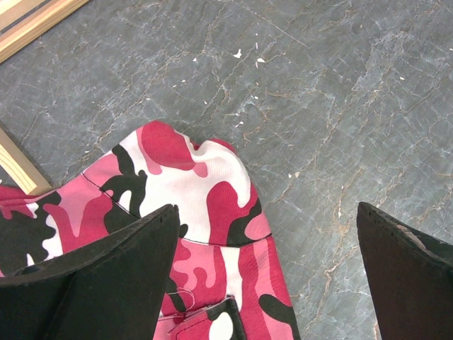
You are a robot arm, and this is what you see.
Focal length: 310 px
What's the straight-line gap from fingertip to the pink camouflage cloth at (227, 301)?
1: 0.28 metres 2: 0.16 metres
2
